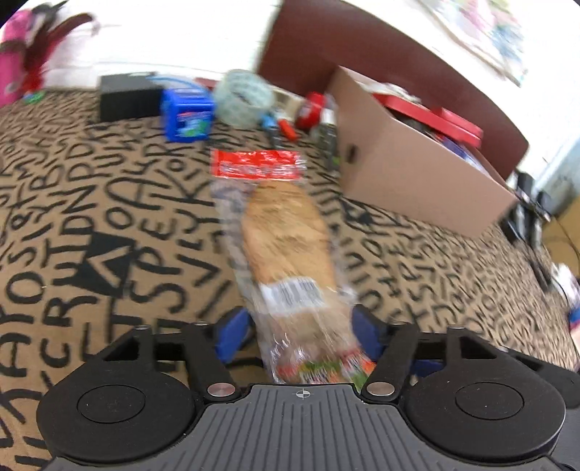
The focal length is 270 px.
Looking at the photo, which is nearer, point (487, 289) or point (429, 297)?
point (429, 297)

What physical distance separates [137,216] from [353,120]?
0.946 ft

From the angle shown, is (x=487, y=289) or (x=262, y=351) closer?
(x=262, y=351)

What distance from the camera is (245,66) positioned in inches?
15.86

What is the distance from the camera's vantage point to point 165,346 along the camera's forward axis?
8.0 centimetres

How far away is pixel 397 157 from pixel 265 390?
0.289 metres

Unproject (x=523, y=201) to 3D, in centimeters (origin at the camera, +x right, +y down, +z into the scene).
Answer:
(57.8, -11.6, 51.6)

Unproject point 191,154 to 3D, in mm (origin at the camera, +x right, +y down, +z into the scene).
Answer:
(-123, -103, 277)

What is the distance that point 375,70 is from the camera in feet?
1.403

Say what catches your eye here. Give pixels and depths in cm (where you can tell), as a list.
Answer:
- long clear snack packet (286, 236)
- letter-patterned tablecloth (109, 217): 18.4 cm

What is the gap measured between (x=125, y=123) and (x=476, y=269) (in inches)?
21.45

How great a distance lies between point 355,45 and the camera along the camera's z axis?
0.385 meters

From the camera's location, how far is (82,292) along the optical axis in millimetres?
139

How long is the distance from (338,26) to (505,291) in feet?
1.764

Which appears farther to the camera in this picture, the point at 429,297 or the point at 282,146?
the point at 282,146

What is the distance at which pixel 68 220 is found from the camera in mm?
163

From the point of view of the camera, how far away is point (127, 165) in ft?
0.748

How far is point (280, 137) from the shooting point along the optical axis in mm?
371
